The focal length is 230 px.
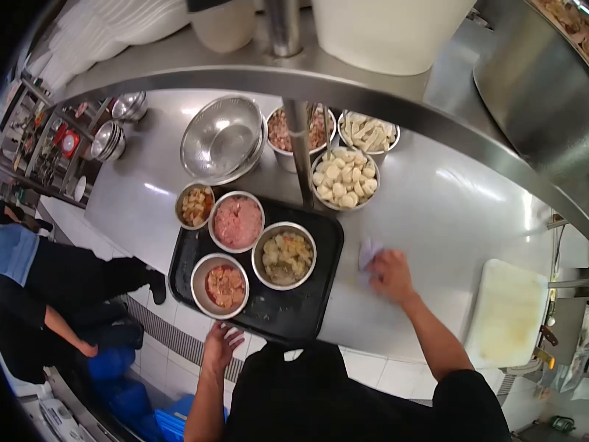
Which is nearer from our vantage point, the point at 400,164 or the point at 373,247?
the point at 373,247

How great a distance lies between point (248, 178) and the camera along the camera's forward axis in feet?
2.050

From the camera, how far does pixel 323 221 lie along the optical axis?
0.562m

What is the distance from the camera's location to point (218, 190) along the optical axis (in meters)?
0.588

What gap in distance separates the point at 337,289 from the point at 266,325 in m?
0.204

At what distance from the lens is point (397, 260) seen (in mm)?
480

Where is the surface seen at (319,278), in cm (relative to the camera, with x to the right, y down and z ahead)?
(6.0, 14.3, 54.6)

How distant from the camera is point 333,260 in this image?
54.9cm

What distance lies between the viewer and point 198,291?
531mm

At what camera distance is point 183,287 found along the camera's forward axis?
0.580 meters

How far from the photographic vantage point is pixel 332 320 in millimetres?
576

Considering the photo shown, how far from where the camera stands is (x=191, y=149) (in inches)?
21.83

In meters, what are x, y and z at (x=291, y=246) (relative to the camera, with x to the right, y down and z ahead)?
(-0.006, 0.059, 0.520)

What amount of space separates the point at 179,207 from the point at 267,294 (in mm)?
327

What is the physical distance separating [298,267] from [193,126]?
0.467 m

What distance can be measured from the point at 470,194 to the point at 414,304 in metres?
0.383

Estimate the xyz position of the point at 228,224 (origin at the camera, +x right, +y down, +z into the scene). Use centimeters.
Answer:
(-15.6, 0.8, 52.4)

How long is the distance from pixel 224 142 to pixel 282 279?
40.3 centimetres

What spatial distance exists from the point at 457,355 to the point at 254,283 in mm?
521

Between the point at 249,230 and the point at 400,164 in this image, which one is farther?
the point at 400,164
